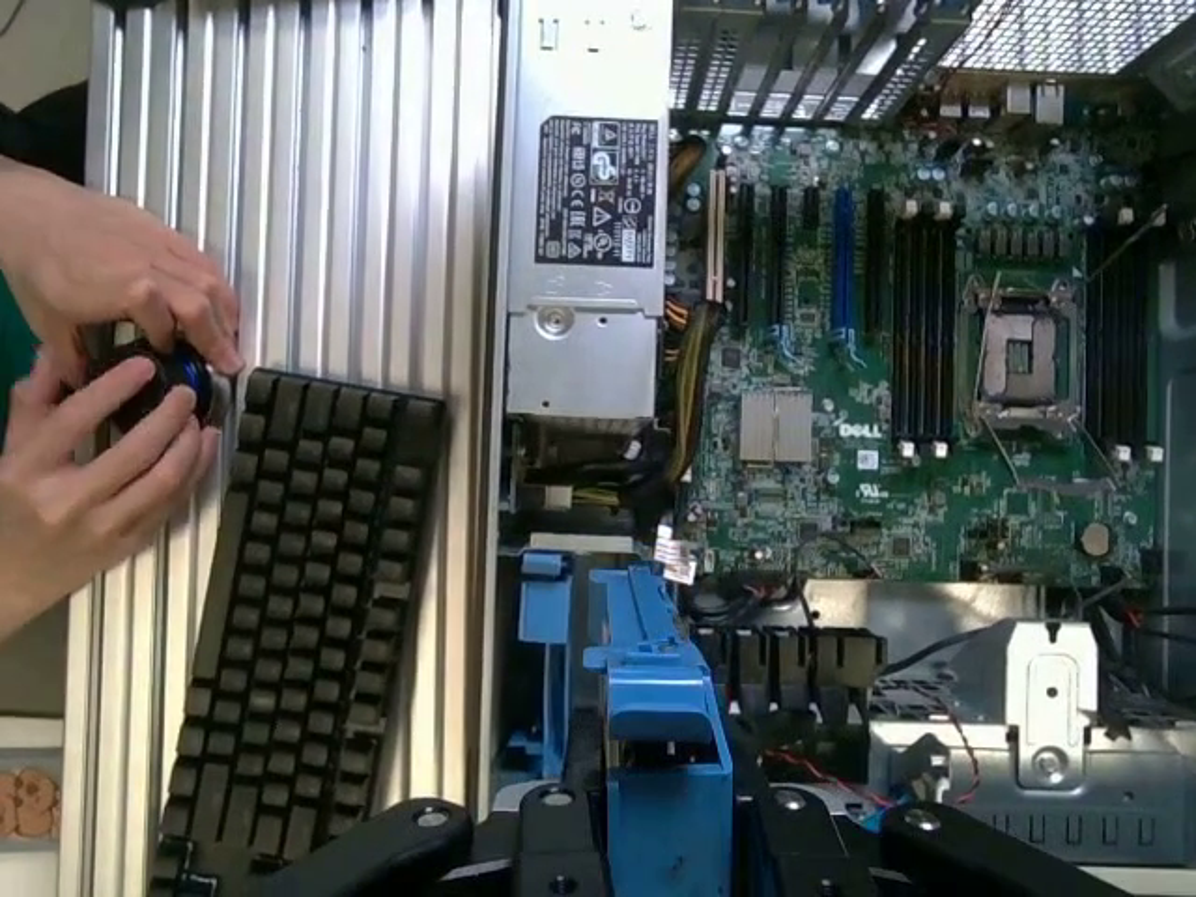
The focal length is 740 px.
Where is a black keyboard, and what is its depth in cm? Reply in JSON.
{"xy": [309, 608], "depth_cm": 44.3}
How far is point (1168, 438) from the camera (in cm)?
46.0
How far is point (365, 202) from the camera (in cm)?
48.1
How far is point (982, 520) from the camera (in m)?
0.47
